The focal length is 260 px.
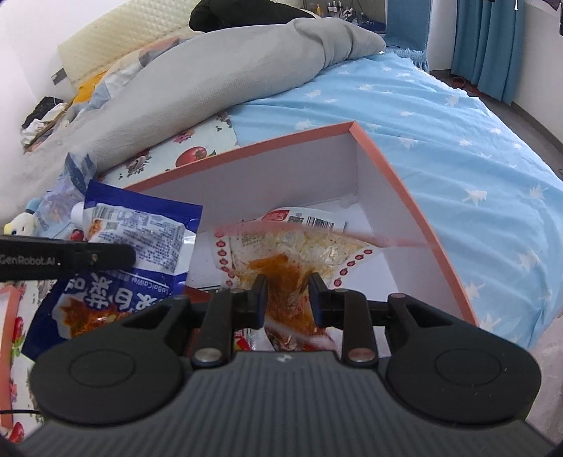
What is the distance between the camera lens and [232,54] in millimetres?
588

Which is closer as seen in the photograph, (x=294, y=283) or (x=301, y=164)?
(x=294, y=283)

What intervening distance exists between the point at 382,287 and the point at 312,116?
352 mm

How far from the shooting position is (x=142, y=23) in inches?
46.75

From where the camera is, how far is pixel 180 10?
1.22 meters

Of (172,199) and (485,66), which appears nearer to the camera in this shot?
(172,199)

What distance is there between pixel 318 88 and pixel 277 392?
64.0 centimetres

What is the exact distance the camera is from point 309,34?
1.918 ft

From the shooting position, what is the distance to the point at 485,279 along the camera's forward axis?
0.757ft

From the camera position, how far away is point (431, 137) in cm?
40.1

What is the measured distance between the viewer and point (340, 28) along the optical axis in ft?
1.94

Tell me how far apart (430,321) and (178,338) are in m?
0.08

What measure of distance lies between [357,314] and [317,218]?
0.846ft

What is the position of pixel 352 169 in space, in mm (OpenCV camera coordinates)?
(81, -59, 309)

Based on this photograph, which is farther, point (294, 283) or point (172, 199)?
point (172, 199)

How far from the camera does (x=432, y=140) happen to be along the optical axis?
394 mm

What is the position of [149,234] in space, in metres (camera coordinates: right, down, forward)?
(-0.109, 0.013, 0.189)
